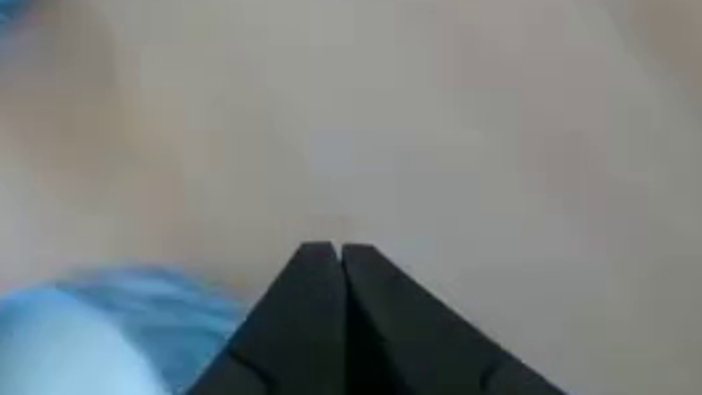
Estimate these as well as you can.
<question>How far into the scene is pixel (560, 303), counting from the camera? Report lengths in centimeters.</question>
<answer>~12.1 cm</answer>
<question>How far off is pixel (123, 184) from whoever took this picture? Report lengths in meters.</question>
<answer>~0.160 m</answer>
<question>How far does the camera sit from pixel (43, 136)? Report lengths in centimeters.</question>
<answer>~17.1 cm</answer>
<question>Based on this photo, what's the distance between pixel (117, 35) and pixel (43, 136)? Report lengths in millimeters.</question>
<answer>~28 mm</answer>
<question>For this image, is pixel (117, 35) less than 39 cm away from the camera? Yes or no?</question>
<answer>yes</answer>
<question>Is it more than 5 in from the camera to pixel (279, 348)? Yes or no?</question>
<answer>no</answer>
